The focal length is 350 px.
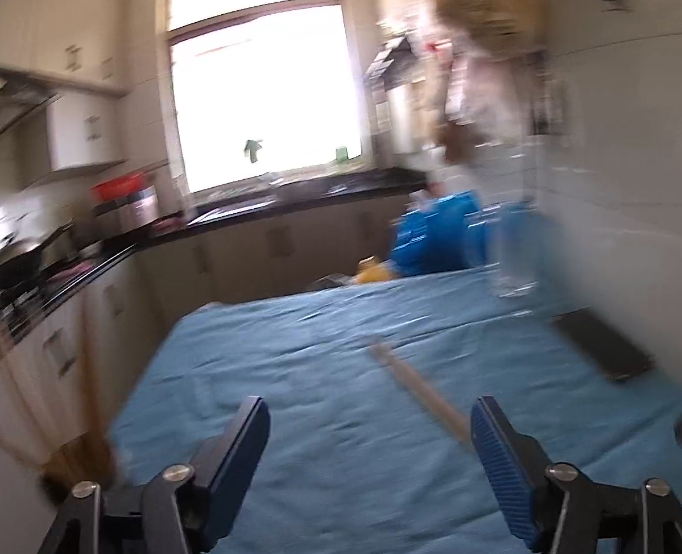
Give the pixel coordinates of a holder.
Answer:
(84, 475)

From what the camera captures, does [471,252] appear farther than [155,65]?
No

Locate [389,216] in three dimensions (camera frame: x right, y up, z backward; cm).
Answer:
(21.5, 27.6, -156.0)

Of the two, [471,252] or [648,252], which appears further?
[471,252]

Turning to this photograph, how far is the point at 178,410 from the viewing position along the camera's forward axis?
1.267 ft

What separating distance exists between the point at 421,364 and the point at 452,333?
0.283 ft

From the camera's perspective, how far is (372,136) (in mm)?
1896

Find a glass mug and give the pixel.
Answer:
(513,248)

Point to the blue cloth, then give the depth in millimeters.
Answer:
(352,527), 220 millimeters

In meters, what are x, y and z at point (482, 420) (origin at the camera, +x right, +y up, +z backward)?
(0.044, -0.045, -0.098)

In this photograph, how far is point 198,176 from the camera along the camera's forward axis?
2051mm

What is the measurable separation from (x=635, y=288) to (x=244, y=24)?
237.5cm

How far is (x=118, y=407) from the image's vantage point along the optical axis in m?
1.109

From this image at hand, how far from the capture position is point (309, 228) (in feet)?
5.114

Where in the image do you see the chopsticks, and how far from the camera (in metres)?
(423, 390), 0.365 metres

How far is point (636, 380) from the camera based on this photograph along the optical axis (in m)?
0.289

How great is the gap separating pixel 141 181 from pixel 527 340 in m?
2.125

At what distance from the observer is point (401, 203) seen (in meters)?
1.545

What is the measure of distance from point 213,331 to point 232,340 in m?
0.063

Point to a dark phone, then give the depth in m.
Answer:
[602, 342], 0.361 m

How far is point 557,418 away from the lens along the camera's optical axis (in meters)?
0.279

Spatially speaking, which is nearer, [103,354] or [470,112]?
[470,112]
